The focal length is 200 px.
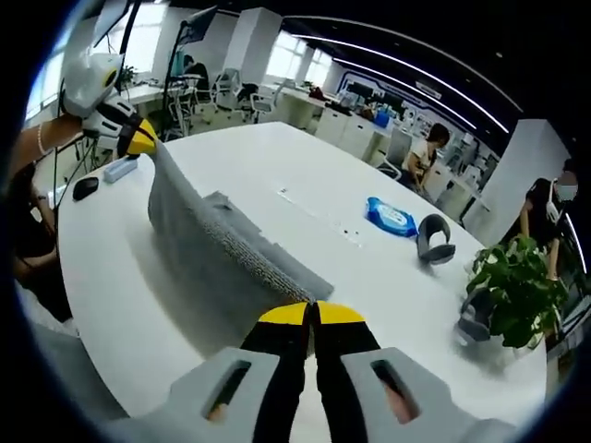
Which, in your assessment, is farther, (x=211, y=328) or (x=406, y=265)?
(x=406, y=265)

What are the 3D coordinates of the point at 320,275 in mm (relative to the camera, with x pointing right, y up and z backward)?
(29, -114, -359)

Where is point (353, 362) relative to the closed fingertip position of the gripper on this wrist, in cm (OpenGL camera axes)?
(0.5, 0.3, 7.5)

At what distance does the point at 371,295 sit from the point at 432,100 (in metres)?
6.48

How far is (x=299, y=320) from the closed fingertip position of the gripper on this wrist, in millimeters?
46

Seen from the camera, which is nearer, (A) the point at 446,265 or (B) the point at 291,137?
(A) the point at 446,265

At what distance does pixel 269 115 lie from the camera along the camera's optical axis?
2.84 metres

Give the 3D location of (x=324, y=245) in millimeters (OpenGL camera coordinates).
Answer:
(41, -67, -422)

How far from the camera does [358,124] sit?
241.2 centimetres

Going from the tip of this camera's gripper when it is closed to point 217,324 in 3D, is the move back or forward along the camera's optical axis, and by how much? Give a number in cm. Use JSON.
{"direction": "forward", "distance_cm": 10.0}

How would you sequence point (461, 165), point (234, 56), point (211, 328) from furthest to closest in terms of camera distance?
point (234, 56) → point (461, 165) → point (211, 328)

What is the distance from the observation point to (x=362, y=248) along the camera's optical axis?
0.45m

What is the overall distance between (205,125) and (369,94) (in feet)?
16.12

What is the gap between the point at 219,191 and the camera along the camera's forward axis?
44.8 centimetres

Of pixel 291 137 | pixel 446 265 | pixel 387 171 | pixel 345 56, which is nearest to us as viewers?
pixel 446 265

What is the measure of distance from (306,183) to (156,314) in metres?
0.53

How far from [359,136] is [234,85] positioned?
2723 mm

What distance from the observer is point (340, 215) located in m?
0.53

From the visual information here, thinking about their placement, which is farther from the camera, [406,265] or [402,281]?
[406,265]

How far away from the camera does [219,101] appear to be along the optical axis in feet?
10.83

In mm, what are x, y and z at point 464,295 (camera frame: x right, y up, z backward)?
(494, -252, -421)

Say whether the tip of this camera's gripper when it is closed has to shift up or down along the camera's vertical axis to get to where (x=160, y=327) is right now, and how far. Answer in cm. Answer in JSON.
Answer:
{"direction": "down", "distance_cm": 10.5}

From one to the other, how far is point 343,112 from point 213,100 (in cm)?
266.5

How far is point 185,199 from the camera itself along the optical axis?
6.88 inches

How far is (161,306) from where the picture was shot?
0.686 feet

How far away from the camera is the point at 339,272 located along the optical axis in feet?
1.24

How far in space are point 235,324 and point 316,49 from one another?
7125mm
